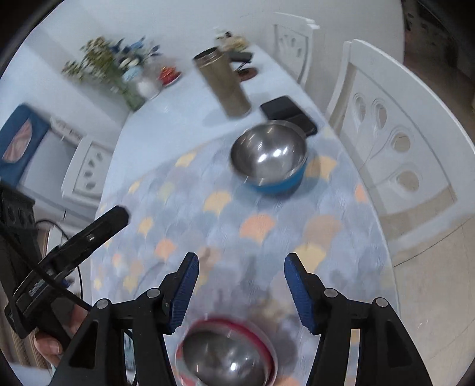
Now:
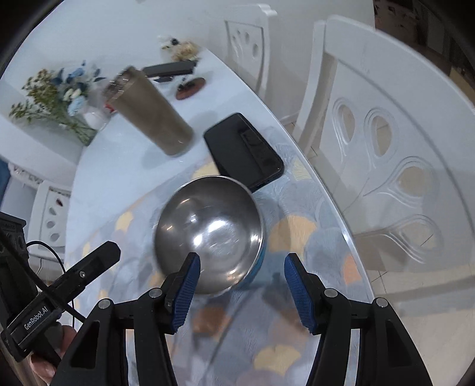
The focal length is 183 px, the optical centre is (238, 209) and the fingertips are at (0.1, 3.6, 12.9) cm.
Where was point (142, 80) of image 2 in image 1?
[224, 58]
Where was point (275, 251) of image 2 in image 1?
[309, 176]
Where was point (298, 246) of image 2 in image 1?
[325, 173]
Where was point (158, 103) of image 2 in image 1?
[233, 76]
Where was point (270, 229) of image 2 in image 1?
[307, 162]
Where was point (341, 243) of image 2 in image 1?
[354, 175]
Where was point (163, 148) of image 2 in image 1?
[227, 111]
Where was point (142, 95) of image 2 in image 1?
[222, 69]
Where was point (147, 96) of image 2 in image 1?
[225, 71]
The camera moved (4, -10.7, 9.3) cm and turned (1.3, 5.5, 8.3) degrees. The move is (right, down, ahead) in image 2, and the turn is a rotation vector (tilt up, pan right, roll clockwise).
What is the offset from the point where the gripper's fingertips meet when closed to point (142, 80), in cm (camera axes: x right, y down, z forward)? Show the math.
Match in image 1: (224, 58)
Lens distortion: too large to triangulate
Estimated depth ≈ 18.0 cm
Right of the camera ≈ -13.4 cm
Down from the camera ≈ -17.9 cm
Offset = (right, down, depth) - fingertips = (-13.4, -17.9, 18.0) - (0.1, 3.6, 12.9) = (-13.5, -21.5, 5.1) cm
Would closing now pinch that exact spot? no
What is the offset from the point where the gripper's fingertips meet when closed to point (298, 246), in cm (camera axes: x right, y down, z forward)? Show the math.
Match in image 1: (325, 173)
Lens distortion: too large to triangulate
Estimated depth ≈ 18.6 cm
Right of the camera ≈ 6.3 cm
Down from the camera ≈ 4.0 cm
Offset = (right, down, depth) - fingertips = (6.3, 4.0, 18.6) - (0.1, 3.6, 12.9) = (6.2, 0.4, 5.7) cm
Would closing now pinch that exact spot? no
